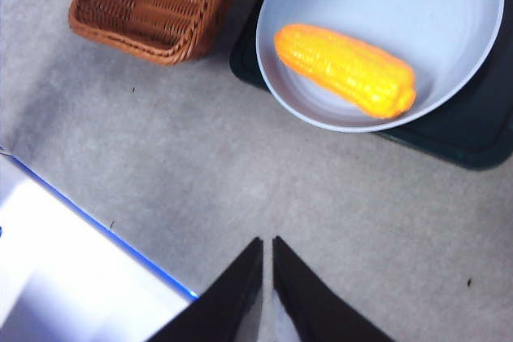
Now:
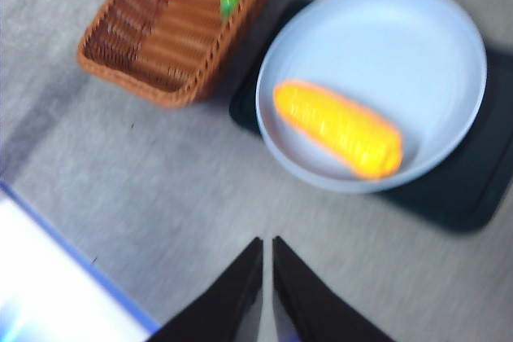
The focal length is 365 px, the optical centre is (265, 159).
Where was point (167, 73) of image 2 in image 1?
[163, 31]
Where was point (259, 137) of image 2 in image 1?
[264, 88]
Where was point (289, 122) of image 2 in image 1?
[293, 69]
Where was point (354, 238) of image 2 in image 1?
[368, 183]
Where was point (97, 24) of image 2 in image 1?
out of view
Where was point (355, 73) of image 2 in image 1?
[361, 10]
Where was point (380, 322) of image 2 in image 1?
[398, 263]
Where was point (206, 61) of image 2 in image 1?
[200, 12]
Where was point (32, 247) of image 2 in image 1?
[50, 218]
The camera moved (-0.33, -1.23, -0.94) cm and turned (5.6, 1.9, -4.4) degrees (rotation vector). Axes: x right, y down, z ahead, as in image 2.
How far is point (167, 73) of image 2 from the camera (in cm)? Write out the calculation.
In image 1: (163, 31)
Lens distortion: small
With the camera's turn undone = (163, 31) rotated by (-5.6, -1.9, 4.4) degrees = (162, 61)
Shift in y = 61 - 73 = -12 px
Pixels from centre = 61 - 159 = -98 px
Depth = (focal length * move down - pixels from centre * move ahead) / shift = (365 * (-1.23) - (-98) * (-0.94)) / (-12) = (-448.95 - 92.12) / (-12) = -541.07 / (-12) = 45.1 cm
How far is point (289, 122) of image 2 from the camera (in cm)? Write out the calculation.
In image 1: (293, 69)
Lens distortion: small
With the camera's turn undone = (293, 69) rotated by (-5.6, -1.9, 4.4) degrees = (286, 108)
Shift in y = 108 - 122 = -14 px
Pixels from centre = 108 - 159 = -51 px
Depth = (focal length * move down - pixels from centre * move ahead) / shift = (365 * (-1.23) - (-51) * (-0.94)) / (-14) = (-448.95 - 47.94) / (-14) = -496.89 / (-14) = 35.5 cm
